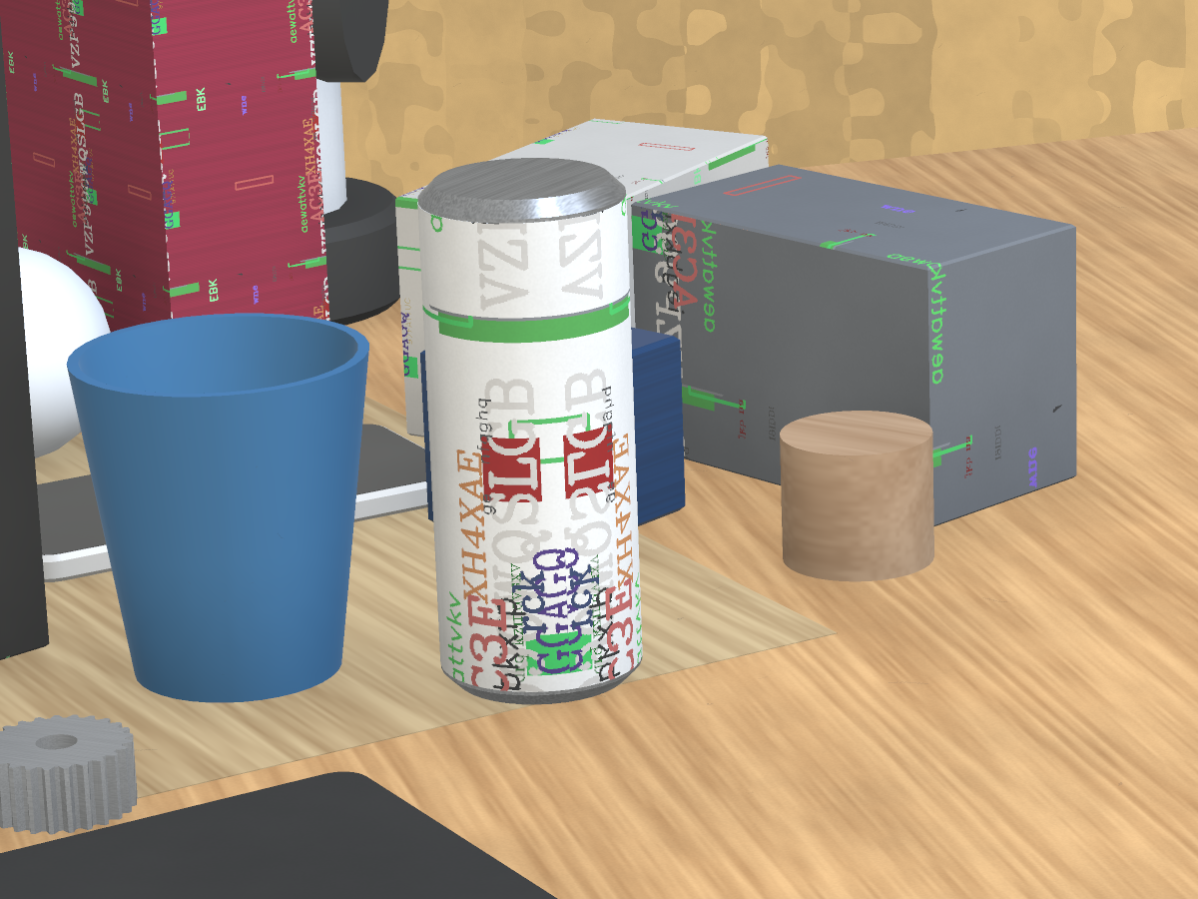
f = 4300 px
is the cup at (x=227, y=495) closer than 900 millimeters to the camera
Write 1 for yes and 0 for no.
0
is the box at (x=866, y=324) closer than 2900 millimeters to the camera
Write 1 for yes and 0 for no.
1
is the gear at (x=65, y=774) closer than 700 millimeters to the camera
Write 1 for yes and 0 for no.
0
is the can at (x=531, y=428) closer than 2000 millimeters to the camera
Write 1 for yes and 0 for no.
1
